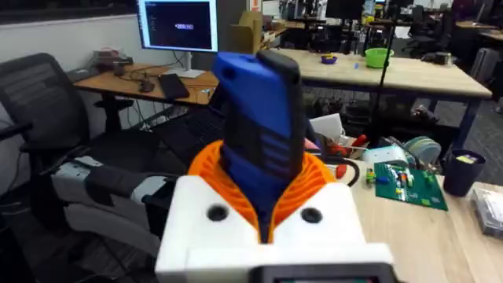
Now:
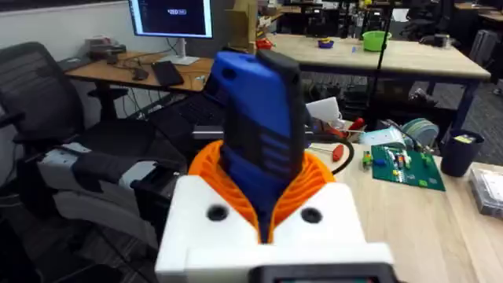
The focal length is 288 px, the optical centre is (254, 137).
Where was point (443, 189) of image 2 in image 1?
[446, 209]
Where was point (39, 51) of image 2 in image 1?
[49, 62]
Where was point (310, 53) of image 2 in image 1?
[313, 68]
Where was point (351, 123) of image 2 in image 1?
[354, 140]
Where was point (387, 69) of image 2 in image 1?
[390, 85]
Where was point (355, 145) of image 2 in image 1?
[358, 162]
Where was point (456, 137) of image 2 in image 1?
[458, 157]
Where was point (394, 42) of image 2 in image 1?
[397, 59]
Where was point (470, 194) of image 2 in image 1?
[473, 214]
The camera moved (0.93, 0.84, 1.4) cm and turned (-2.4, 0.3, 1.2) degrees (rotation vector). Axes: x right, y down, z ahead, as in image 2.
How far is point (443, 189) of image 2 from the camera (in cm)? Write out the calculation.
Same point in image 1: (446, 209)
Lens distortion: small
With the camera's turn undone = (446, 209) rotated by (2.4, -0.3, -1.2) degrees = (443, 192)
Disparity in y = 192 - 189 = 3 px, too small to triangulate
Estimated depth ~ 68.0 cm
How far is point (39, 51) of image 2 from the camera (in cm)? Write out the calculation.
Same point in image 1: (49, 62)
Lens distortion: small
With the camera's turn undone = (49, 62) rotated by (2.4, -0.3, -1.2) degrees = (43, 53)
Disparity in x = 43 - 39 = 4 px, too small to triangulate
Estimated depth ~ 159.9 cm
